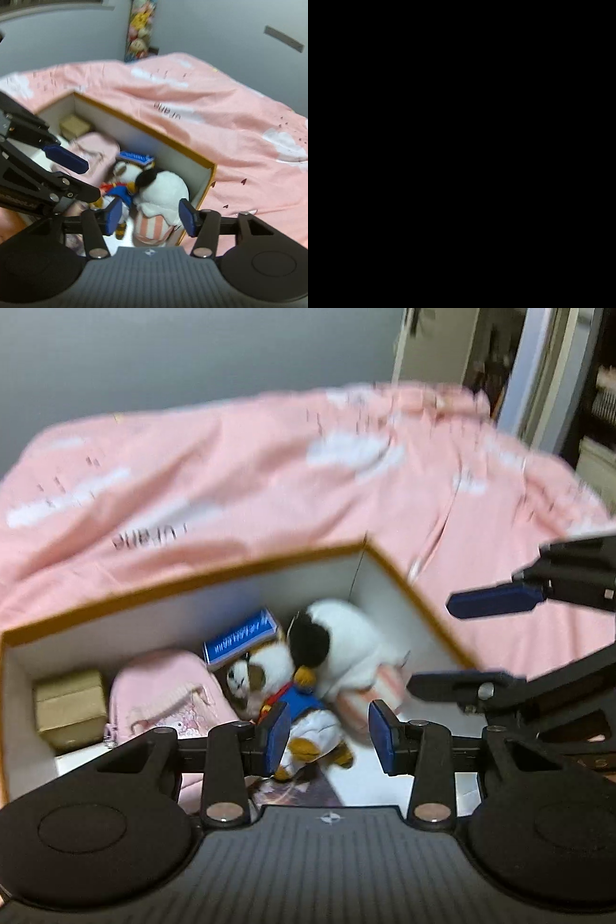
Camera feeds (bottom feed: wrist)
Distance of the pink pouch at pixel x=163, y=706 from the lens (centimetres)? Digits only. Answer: 22.2
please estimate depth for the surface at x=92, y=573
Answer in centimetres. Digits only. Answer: 34.8
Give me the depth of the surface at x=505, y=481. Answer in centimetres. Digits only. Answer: 63.8
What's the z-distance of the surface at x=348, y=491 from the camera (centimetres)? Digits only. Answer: 50.4
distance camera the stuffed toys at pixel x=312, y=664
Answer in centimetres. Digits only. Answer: 25.4
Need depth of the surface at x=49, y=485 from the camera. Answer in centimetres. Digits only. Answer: 52.4
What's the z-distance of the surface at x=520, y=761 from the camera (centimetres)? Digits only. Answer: 7.7
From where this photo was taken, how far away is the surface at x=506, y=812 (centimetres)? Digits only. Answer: 5.1
